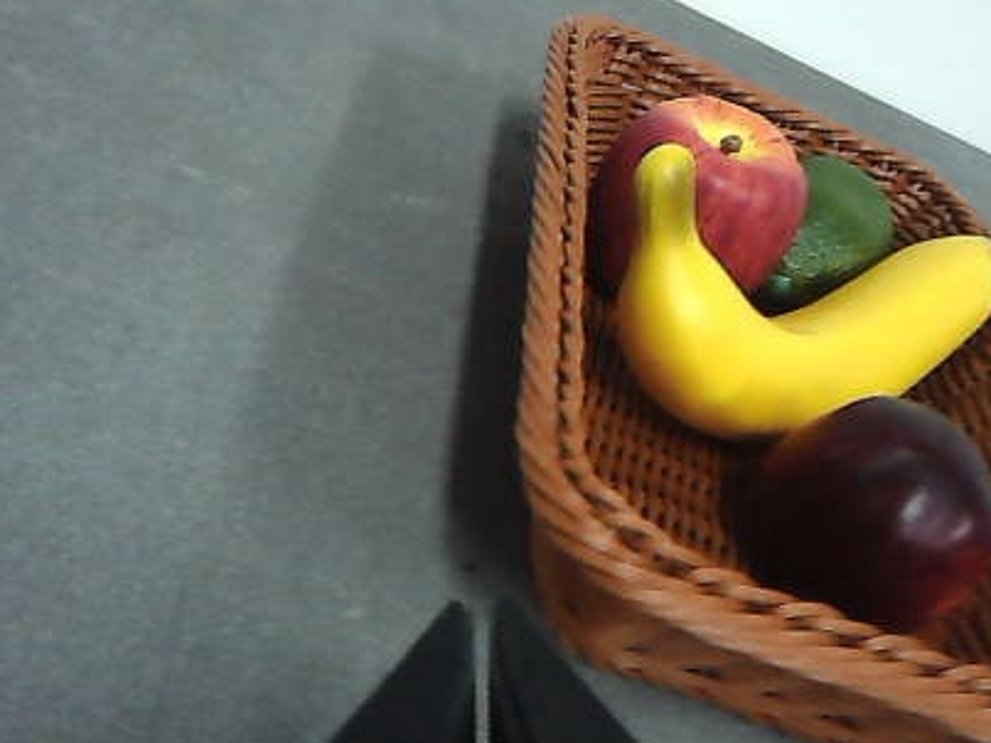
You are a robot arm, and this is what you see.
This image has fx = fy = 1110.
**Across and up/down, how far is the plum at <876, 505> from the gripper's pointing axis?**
right by 98 mm, down by 61 mm

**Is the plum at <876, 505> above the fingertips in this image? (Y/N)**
Y

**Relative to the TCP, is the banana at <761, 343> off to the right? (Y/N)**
Y

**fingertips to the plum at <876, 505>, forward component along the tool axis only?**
around 148 mm

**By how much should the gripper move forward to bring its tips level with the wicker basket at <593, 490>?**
around 102 mm

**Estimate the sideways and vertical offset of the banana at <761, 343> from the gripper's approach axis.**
right by 79 mm, down by 36 mm

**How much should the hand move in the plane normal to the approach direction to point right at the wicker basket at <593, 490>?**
right by 22 mm, down by 34 mm

